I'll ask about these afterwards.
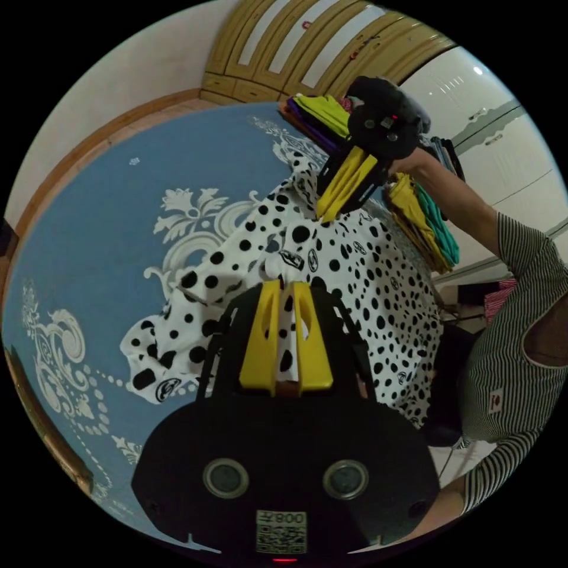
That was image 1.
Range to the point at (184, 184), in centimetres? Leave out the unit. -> 23.0
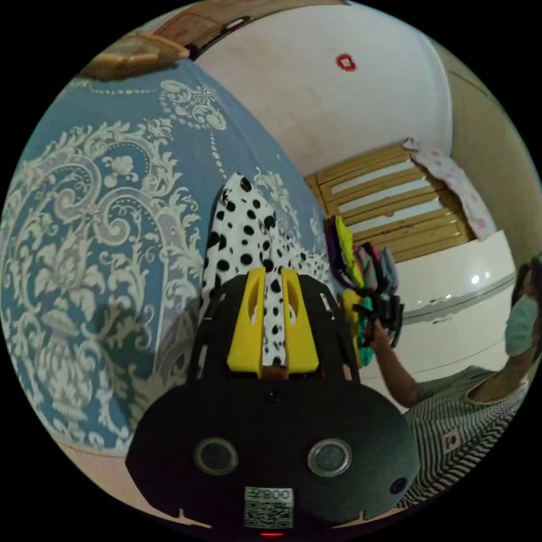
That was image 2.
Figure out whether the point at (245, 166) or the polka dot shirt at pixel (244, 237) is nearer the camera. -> polka dot shirt at pixel (244, 237)
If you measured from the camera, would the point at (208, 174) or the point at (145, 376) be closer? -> point at (145, 376)
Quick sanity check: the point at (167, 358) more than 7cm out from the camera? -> Yep.
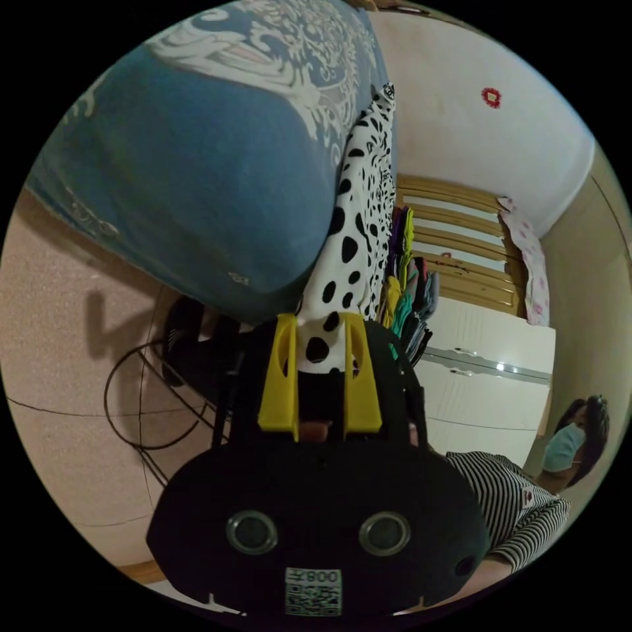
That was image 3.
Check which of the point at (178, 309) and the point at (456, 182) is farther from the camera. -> point at (456, 182)
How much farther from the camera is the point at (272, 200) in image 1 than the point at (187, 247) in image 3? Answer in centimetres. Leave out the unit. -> 16.6
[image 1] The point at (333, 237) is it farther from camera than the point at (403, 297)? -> Nope.
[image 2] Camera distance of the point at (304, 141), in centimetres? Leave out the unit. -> 176.6
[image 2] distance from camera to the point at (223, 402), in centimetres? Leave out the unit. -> 4.4
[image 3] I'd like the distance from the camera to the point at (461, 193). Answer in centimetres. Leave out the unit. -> 168.7
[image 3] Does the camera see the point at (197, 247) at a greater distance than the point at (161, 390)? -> Nope.
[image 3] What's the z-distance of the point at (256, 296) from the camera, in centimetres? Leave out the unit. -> 20.3
